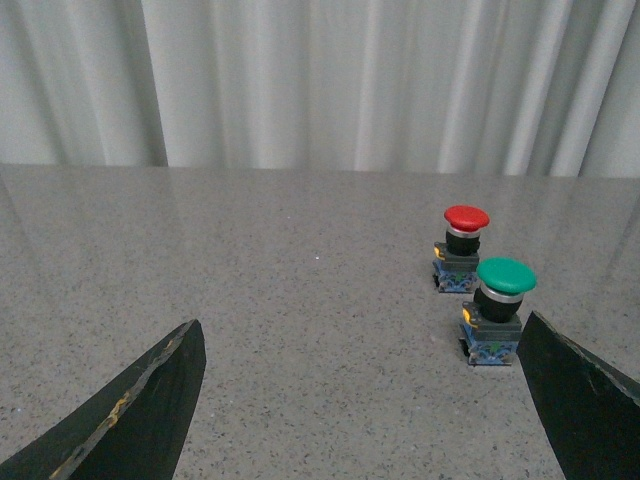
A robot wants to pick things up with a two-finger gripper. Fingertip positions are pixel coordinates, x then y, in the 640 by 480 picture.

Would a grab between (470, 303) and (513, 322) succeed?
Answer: No

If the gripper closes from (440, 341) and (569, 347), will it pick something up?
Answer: No

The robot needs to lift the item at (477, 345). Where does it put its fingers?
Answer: [[457, 304], [536, 305]]

